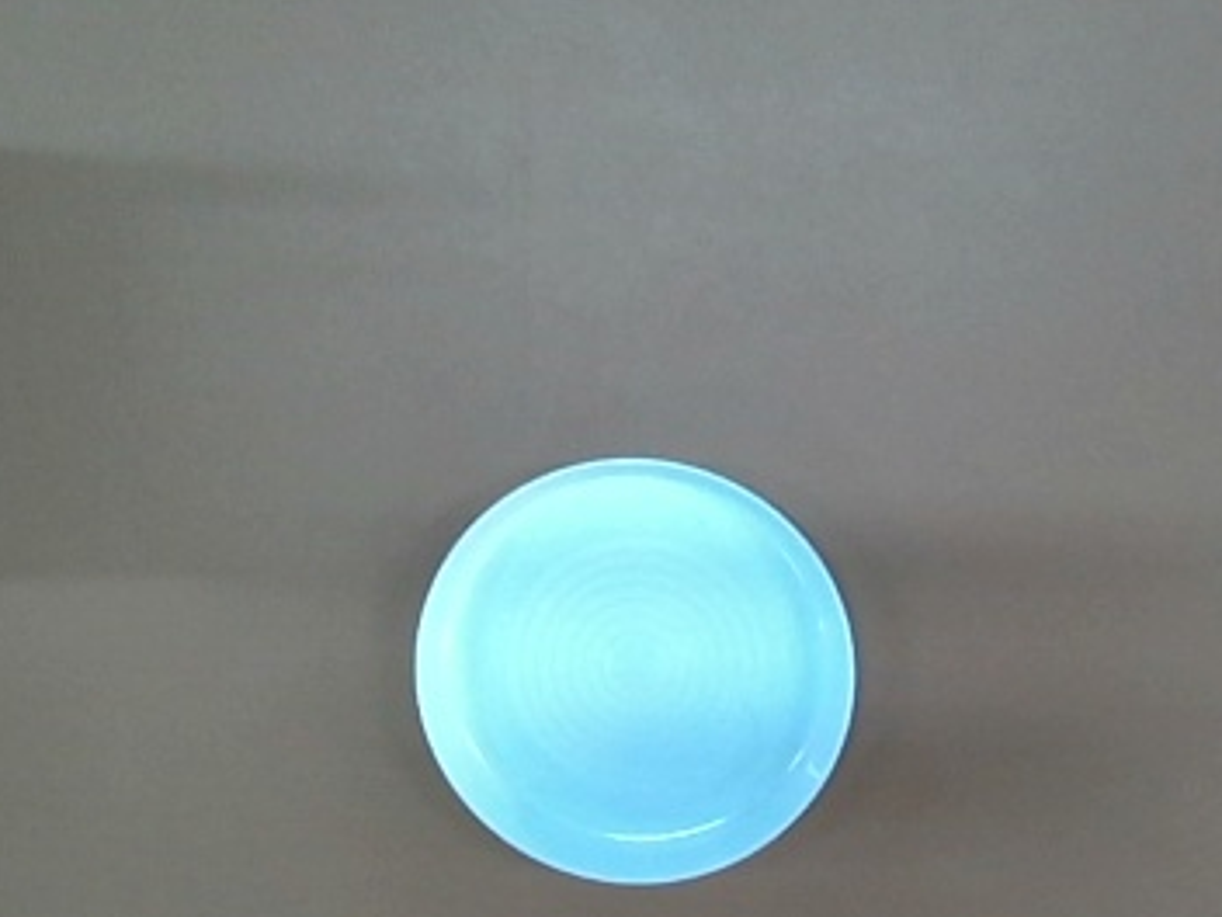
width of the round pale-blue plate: 18.8 cm
